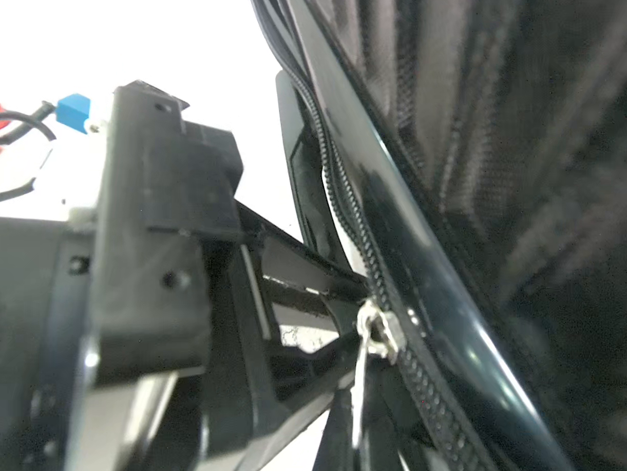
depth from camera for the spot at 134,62 348 millimeters
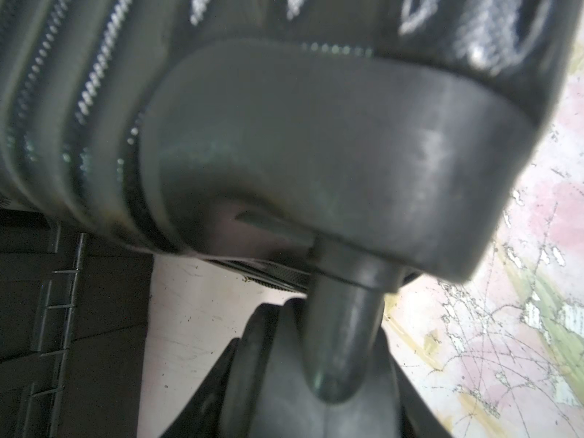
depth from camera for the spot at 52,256 194 millimeters
